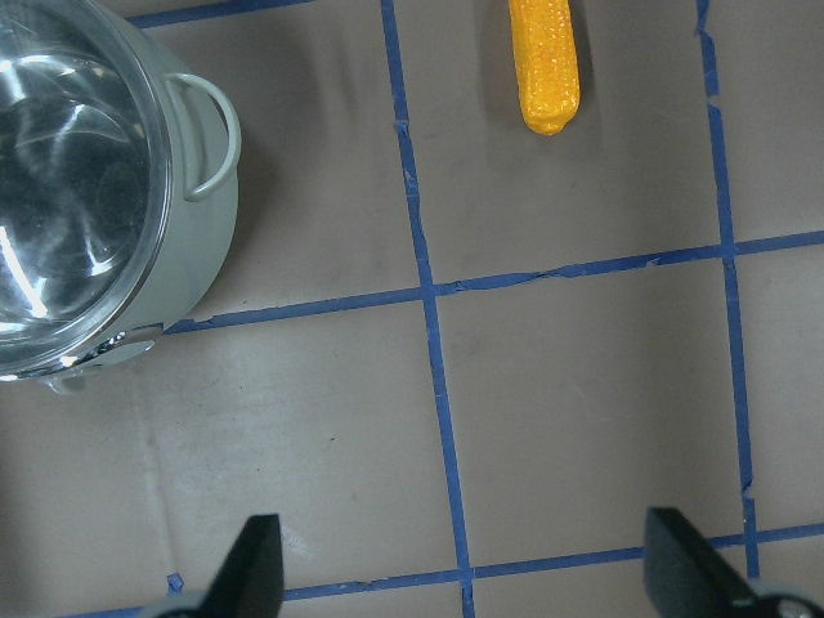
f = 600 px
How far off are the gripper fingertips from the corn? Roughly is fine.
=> Close to 370 mm.
